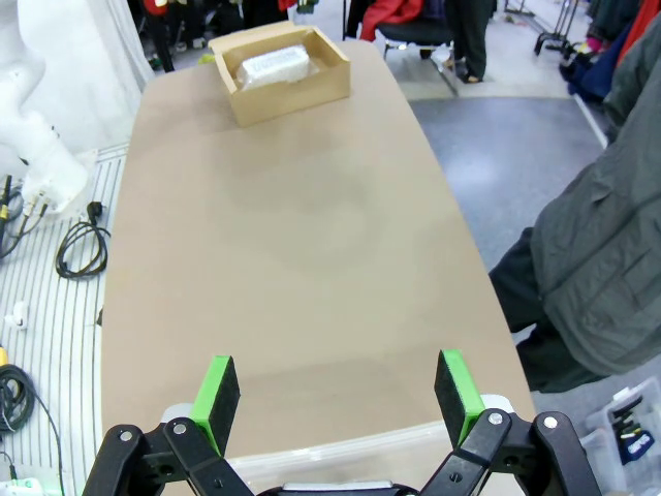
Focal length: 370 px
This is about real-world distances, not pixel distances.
direct distance point (593, 423)–point (88, 305)	169.1 centimetres
point (608, 474) ↔ point (449, 76) distance	246.8 centimetres
point (608, 474) range from camera	96.2 centimetres
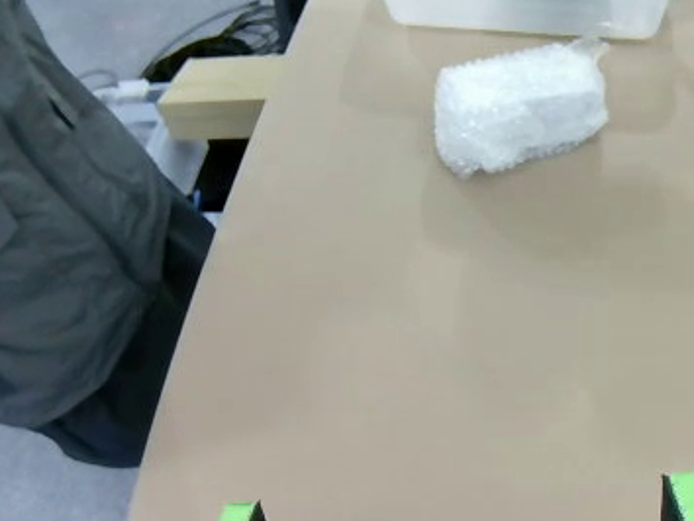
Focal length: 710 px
direct distance point (42, 490)–point (606, 167)	153.0 centimetres
point (328, 461) ↔ point (436, 67) distance	41.4 centimetres
point (628, 408) range from camera	49.5 centimetres
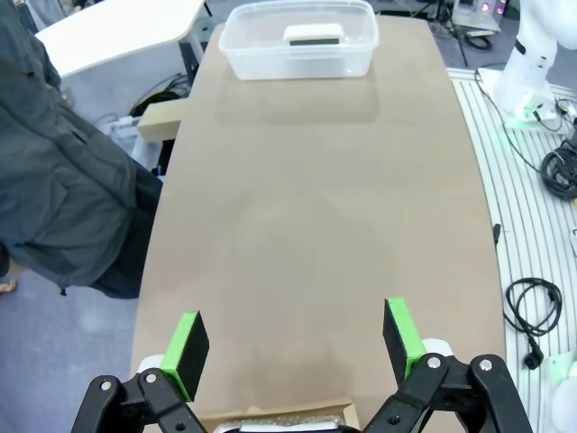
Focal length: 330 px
direct distance point (49, 401)–point (63, 161)	164.3 centimetres
point (261, 133) ↔ point (186, 283) distance	31.4 centimetres
point (261, 133) range from camera	61.9 centimetres
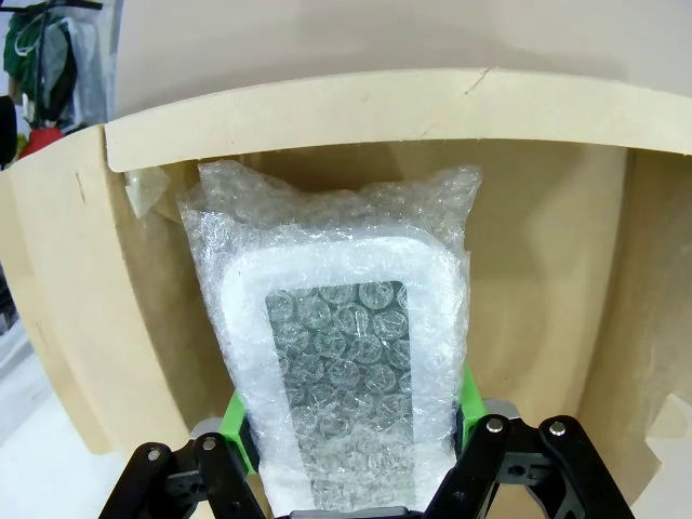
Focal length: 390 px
direct distance point (241, 236)–point (418, 311)	5.1 centimetres
point (428, 291) ↔ point (127, 494) distance	9.6 centimetres
point (127, 494) range from camera	7.6 centimetres
